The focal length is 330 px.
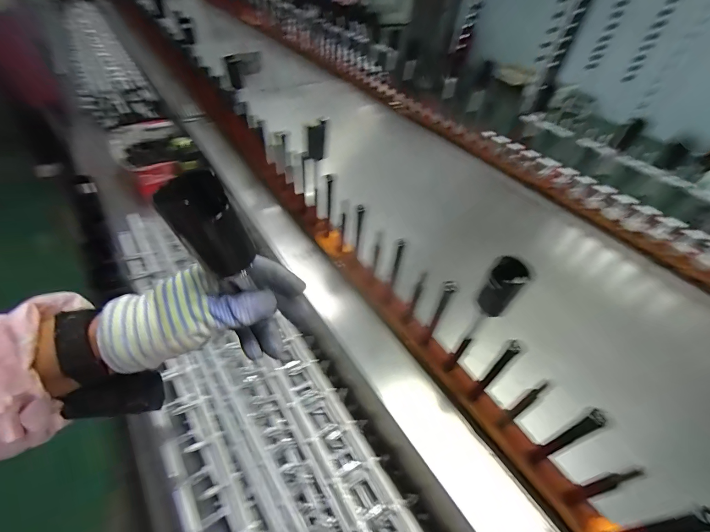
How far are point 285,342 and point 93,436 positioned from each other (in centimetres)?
83.9

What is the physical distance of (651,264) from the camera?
803 millimetres

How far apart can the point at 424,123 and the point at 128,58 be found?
154.2 centimetres

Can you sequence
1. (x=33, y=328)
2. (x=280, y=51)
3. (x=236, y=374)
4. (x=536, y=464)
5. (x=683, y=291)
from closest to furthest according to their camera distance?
(x=33, y=328) < (x=536, y=464) < (x=236, y=374) < (x=683, y=291) < (x=280, y=51)

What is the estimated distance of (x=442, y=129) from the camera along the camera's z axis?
1180mm

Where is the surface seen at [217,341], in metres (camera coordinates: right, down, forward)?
(-0.281, 0.154, 0.675)

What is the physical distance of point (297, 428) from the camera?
0.582 m

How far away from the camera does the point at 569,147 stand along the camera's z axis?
90.8cm

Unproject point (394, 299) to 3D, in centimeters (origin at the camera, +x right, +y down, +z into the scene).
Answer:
(7.0, 5.8, 58.2)

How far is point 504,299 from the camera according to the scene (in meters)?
0.374

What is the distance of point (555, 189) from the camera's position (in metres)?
0.929

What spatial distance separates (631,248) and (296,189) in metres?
0.835

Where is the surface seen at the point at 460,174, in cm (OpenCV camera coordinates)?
(36.6, -32.0, 115.4)

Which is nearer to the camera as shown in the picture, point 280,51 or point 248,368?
point 248,368

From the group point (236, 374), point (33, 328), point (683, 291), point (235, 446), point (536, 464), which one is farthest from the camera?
point (683, 291)

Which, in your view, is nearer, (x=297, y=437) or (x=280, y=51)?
(x=297, y=437)

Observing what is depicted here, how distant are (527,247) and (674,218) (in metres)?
0.310

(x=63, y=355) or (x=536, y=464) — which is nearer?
(x=63, y=355)

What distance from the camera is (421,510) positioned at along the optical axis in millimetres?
511

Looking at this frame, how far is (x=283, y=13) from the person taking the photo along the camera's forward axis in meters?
2.125

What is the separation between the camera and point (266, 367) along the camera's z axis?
25.57 inches

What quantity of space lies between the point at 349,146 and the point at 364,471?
1.180 m

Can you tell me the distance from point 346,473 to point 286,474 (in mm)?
96
